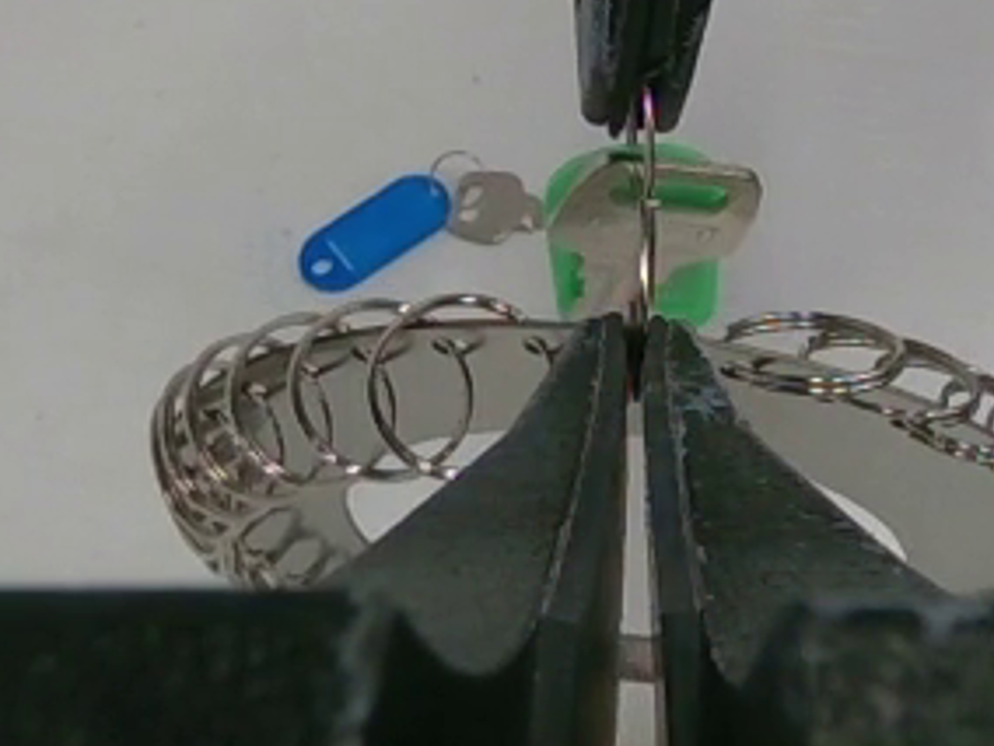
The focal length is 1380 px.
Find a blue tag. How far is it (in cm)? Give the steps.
Position in the image: (404, 215)
Edges: (307, 276), (445, 187)
Size in the image = sqrt((445 - 307)^2 + (276 - 187)^2) = 164 px
Actual size ≈ 4.8 cm
Depth = focal length * actual size / size in the image = 1380 * 4.8 / 164 = 40.4 cm
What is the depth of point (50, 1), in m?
0.461
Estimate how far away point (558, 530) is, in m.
0.089
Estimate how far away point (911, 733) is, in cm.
3.1
